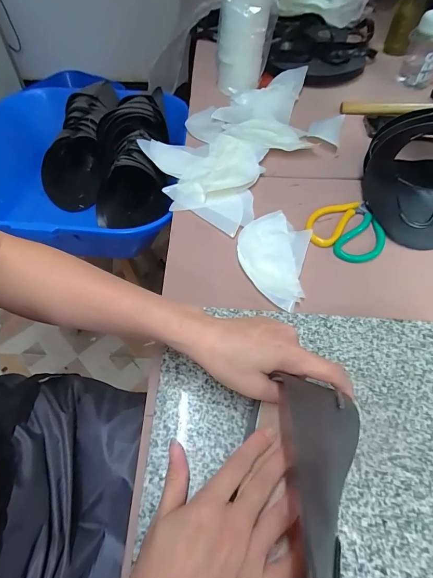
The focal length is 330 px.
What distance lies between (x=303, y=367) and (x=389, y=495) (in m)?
0.124

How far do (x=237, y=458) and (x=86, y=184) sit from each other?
82.0 centimetres

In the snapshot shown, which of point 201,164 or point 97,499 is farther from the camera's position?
point 201,164

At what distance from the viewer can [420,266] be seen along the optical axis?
44.8cm

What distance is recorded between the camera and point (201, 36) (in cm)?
90.8

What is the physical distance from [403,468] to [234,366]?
0.551 feet

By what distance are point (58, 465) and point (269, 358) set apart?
27.4 cm

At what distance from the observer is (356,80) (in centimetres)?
73.7

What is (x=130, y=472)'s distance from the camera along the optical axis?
365 mm

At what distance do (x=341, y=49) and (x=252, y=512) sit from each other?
93.6cm

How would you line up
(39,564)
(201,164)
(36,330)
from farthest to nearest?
(36,330)
(201,164)
(39,564)

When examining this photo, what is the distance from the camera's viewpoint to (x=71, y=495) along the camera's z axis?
364mm

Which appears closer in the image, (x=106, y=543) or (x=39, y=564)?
(x=39, y=564)

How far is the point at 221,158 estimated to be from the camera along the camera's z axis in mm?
573

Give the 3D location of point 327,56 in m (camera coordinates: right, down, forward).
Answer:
(0.257, -0.541, 0.773)

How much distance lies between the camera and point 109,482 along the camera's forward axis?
1.188 ft

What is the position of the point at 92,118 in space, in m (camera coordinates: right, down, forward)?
(-0.348, -0.474, 0.895)

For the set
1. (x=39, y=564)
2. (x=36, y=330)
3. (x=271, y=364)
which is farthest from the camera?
(x=36, y=330)

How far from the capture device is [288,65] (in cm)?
75.9

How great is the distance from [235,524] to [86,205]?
0.812 m

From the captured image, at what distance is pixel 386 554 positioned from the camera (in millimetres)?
256

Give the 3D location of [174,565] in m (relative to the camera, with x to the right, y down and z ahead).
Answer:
(-0.027, 0.173, 0.212)

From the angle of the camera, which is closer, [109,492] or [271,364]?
[271,364]
